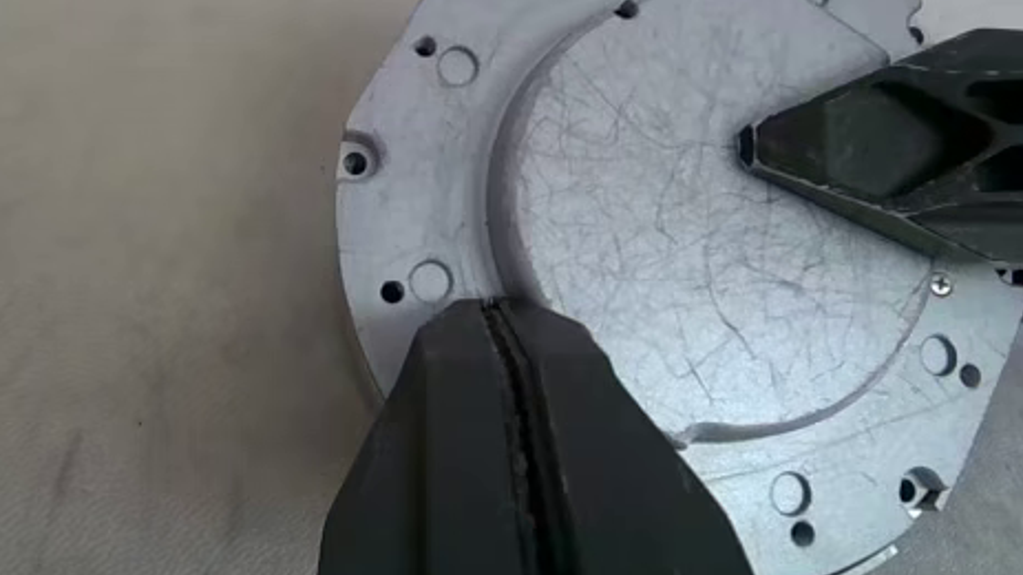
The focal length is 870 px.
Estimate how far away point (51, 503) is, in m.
0.120
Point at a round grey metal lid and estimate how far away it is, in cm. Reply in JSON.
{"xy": [540, 136], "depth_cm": 10.9}
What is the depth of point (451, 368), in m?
0.075
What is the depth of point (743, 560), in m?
0.059
